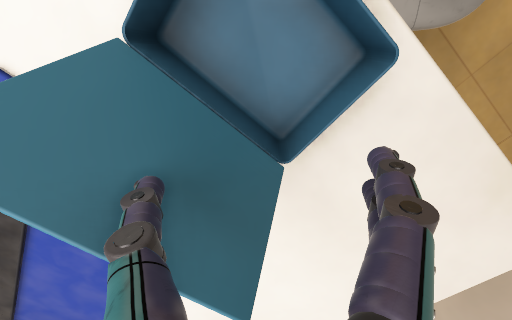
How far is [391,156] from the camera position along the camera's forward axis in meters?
0.08

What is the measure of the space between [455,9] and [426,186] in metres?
0.62

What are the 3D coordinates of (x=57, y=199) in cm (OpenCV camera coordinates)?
(-8.0, 1.6, 8.6)

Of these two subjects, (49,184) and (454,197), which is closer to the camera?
(49,184)

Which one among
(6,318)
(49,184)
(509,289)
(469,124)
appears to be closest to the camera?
(49,184)

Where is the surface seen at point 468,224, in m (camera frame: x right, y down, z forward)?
(0.286, 0.087, 0.289)

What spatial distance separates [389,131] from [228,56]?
0.18 metres

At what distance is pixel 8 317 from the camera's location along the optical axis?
1.349 feet

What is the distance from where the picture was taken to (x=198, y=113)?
6.15 inches

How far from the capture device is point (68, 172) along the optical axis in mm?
93

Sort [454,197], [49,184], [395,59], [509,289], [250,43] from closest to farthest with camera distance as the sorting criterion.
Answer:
[49,184], [395,59], [250,43], [454,197], [509,289]

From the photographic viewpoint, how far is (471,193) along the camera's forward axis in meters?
0.27

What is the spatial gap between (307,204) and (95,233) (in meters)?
0.24

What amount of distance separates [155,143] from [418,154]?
0.885 ft

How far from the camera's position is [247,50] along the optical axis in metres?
0.20

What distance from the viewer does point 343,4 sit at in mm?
153

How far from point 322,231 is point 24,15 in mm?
394

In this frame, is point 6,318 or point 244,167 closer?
point 244,167

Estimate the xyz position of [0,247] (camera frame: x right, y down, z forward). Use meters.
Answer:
(-0.376, 0.129, 0.315)

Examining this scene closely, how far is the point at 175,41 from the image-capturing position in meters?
0.20

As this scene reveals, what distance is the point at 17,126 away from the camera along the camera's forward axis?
3.53 inches

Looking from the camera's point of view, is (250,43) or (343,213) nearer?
(250,43)

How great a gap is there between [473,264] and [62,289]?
0.68 m
